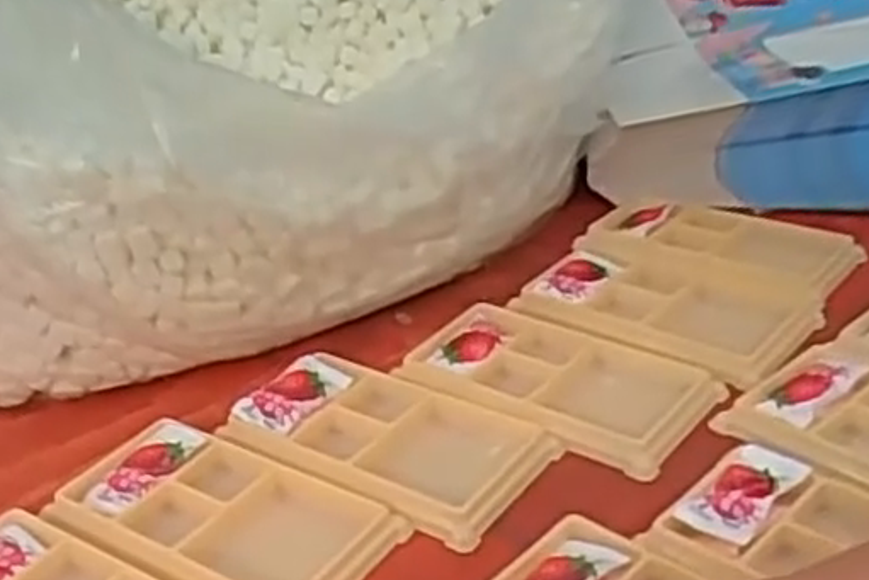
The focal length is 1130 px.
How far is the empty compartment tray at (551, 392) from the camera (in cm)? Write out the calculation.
Opposite edges: (447, 324), (693, 430)
Physical size ≈ 12.7 cm
Apparent size = sqrt((693 - 447)^2 + (430 - 324)^2) = 268 px
Depth = focal length * physical size / apparent size = 1130 * 12.7 / 268 = 53.5 cm
